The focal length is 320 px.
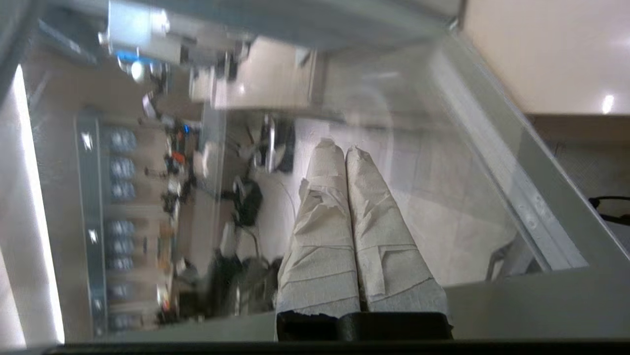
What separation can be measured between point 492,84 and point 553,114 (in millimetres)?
79

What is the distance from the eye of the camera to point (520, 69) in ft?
1.12

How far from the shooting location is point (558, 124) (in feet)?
1.09

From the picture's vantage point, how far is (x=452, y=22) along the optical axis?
1.371ft

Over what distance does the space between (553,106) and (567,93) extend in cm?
1.6

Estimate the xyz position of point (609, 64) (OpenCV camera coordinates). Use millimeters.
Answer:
(250, -99, 272)

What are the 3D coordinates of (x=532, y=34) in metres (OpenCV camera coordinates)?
(0.225, -0.151, 0.331)

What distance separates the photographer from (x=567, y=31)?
11.88 inches

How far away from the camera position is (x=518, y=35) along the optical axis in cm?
34.5

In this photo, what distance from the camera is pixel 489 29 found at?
1.235 feet

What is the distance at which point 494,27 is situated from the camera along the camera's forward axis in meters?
0.37

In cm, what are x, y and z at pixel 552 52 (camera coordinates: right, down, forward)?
(23.2, -12.6, 31.3)

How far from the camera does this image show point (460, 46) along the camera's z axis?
0.41 m

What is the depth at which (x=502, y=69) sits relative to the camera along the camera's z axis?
0.36 meters
